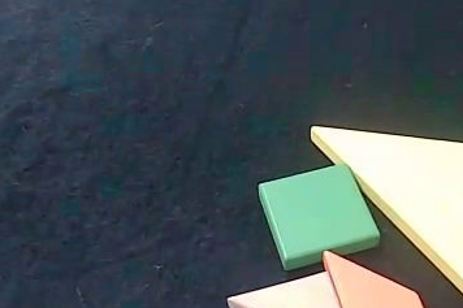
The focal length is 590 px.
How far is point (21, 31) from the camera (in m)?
0.273
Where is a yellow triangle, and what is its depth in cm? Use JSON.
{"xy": [427, 183], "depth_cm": 21.1}
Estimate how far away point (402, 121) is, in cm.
23.8
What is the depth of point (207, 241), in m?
0.206
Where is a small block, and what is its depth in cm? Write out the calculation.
Pixel: (316, 212)
Edges: (269, 228), (365, 201)
Span in the image = sqrt((365 - 269)^2 + (228 - 201)^2) = 100 px
True span ≈ 3.5 cm
Distance from the camera = focal length * true span / span in the image = 590 * 3.5 / 100 = 20.6 cm
